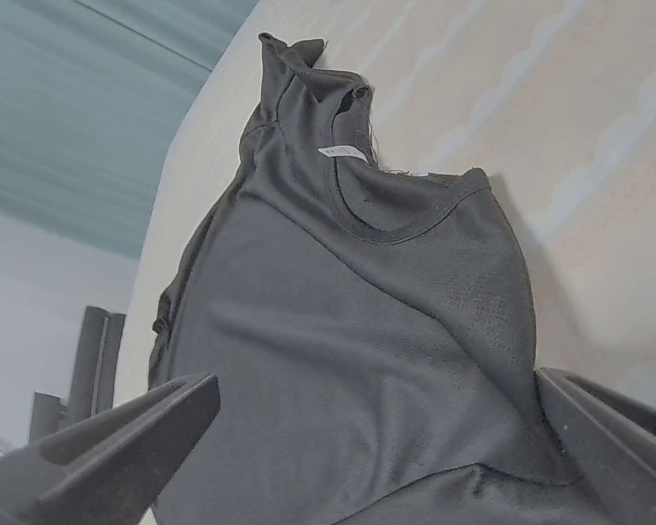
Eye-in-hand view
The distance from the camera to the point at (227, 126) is 61.5 cm.
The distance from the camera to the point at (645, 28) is 9.4 cm.
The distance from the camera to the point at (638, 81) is 9.8 cm.
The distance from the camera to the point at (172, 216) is 79.0 cm.
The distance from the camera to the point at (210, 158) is 64.7 cm.
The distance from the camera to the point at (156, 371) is 51.4 cm.
